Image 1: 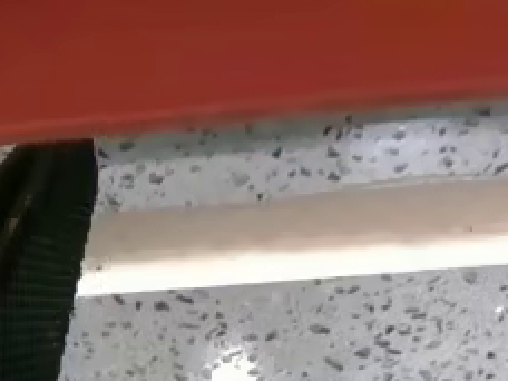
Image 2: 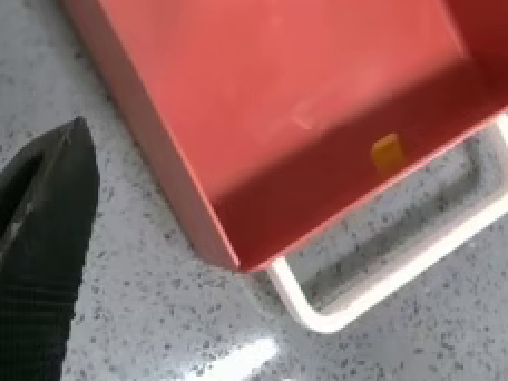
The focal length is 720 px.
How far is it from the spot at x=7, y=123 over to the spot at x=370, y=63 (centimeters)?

18.4 centimetres.

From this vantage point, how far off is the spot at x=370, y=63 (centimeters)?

38.1 centimetres.

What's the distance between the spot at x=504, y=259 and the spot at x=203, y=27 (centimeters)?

21.0 centimetres.

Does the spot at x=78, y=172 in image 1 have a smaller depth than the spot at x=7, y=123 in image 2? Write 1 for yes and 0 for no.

1

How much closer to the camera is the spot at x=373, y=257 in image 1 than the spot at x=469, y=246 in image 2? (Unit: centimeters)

27.1 centimetres.

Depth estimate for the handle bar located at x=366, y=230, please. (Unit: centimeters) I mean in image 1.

12.2 centimetres.

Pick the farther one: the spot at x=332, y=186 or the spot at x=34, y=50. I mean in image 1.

The spot at x=332, y=186.

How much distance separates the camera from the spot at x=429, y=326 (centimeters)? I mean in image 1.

17.8 centimetres.

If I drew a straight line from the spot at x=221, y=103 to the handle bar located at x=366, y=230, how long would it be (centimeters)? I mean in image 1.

5.8 centimetres.

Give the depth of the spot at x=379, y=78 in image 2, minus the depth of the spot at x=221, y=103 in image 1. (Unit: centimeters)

31.1 centimetres.

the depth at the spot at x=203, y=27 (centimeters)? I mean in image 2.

35.1 centimetres.

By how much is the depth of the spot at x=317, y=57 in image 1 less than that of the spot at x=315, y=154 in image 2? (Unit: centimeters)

29.0 centimetres.

